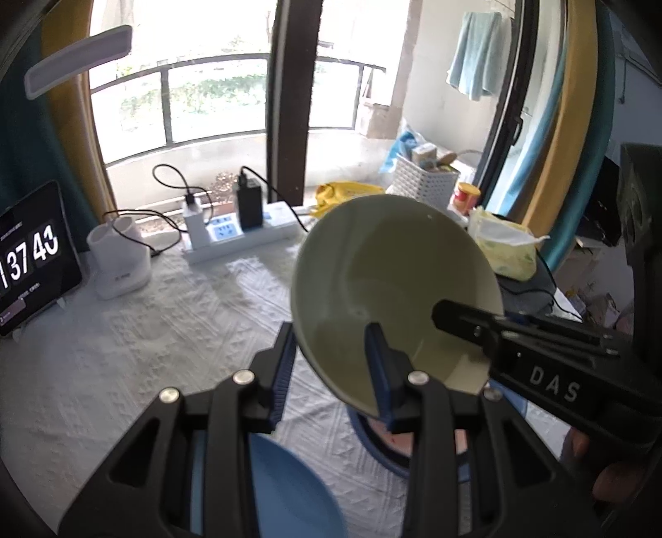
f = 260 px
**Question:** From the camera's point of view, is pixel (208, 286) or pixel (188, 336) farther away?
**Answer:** pixel (208, 286)

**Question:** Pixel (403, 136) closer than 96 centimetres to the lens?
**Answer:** yes

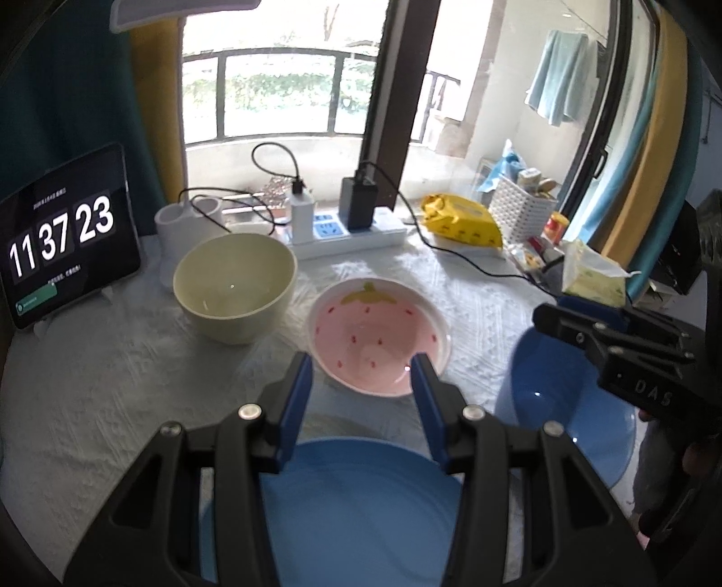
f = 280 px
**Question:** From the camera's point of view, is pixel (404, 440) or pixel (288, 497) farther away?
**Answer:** pixel (404, 440)

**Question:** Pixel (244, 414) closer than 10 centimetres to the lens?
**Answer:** yes

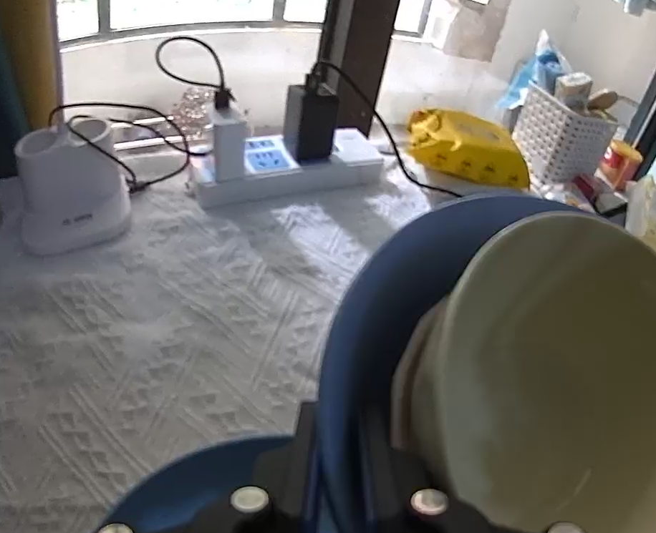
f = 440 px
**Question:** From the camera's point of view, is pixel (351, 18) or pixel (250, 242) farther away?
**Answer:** pixel (351, 18)

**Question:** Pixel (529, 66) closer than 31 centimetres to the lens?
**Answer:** no

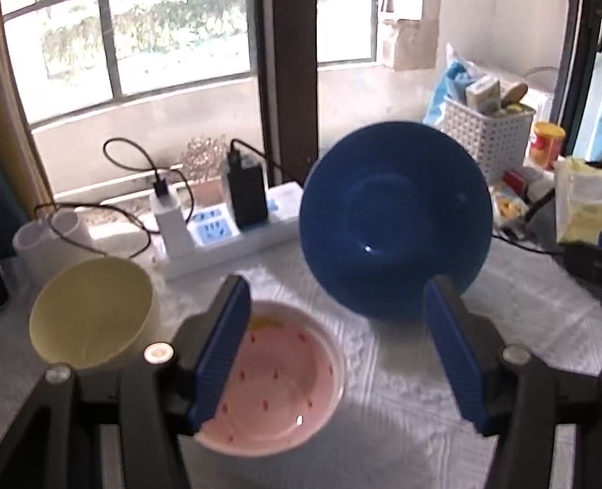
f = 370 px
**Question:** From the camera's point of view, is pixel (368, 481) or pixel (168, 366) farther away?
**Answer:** pixel (368, 481)

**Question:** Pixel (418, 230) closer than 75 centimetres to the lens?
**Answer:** yes

